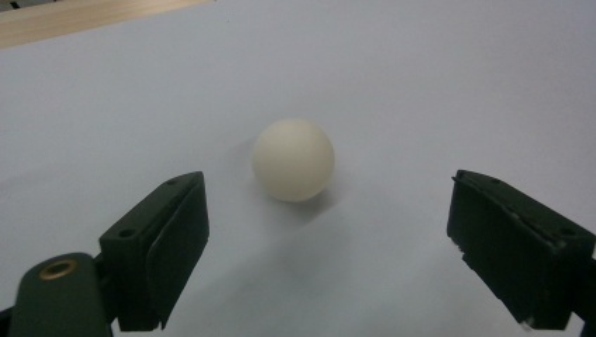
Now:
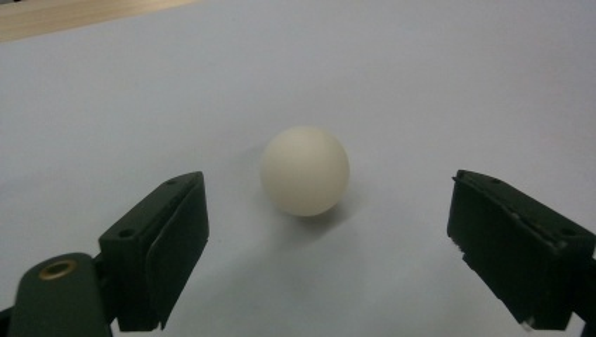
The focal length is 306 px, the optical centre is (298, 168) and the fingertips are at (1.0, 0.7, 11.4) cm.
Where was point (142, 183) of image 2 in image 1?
[143, 176]
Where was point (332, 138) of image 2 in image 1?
[318, 129]
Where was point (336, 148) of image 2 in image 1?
[322, 138]
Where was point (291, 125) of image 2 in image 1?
[283, 120]
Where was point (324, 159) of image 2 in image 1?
[310, 149]
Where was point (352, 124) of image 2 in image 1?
[341, 118]
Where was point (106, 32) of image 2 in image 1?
[105, 36]
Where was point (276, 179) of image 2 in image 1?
[267, 169]
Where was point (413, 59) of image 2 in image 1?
[405, 58]
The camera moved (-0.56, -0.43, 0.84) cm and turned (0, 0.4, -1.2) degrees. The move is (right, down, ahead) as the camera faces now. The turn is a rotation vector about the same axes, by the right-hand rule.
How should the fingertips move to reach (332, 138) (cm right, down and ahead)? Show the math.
In image 1: (318, 129)
Lens distortion: small
Corrected for the turn = (318, 129) rotated by (0, -0.4, 1.2) degrees = (317, 129)
Shift in x = 317 − 332 = -15 px
Pixels from centre = 317 − 298 = 19 px
Depth = (focal length × move right − pixels from centre × move ahead) / shift = (306 × (-0.56) − 19 × 0.84) / (-15) = (-171.36 − 15.96) / (-15) = -187.32 / (-15) = 12.5 cm
Right of the camera = (x − centre x) × depth / focal length = (332 − 298) × 12.5 / 306 = 1.4 cm
Down from the camera = (y − centre y) × depth / focal length = (138 − 168) × 12.5 / 306 = -1.2 cm
From the fingertips = (right, down, depth) − fingertips = (1.4, -1.2, 12.5) − (1.0, 0.7, 11.4) = (0.4, -1.9, 1.1) cm
Is that point where the fingertips would close? no
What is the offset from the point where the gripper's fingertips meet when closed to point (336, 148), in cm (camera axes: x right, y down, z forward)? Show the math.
In image 1: (322, 138)
Lens distortion: small
Corrected for the turn = (322, 138) rotated by (0, -0.4, 1.2) degrees = (320, 139)
Shift in x = 320 − 336 = -16 px
Pixels from centre = 320 − 298 = 22 px
Depth = (focal length × move right − pixels from centre × move ahead) / shift = (306 × (-0.56) − 22 × 0.84) / (-16) = (-171.36 − 18.48) / (-16) = -189.84 / (-16) = 11.9 cm
Right of the camera = (x − centre x) × depth / focal length = (336 − 298) × 11.9 / 306 = 1.5 cm
Down from the camera = (y − centre y) × depth / focal length = (148 − 168) × 11.9 / 306 = -0.8 cm
From the fingertips = (right, down, depth) − fingertips = (1.5, -0.8, 11.9) − (1.0, 0.7, 11.4) = (0.5, -1.5, 0.5) cm
Is that point where the fingertips would close? maybe
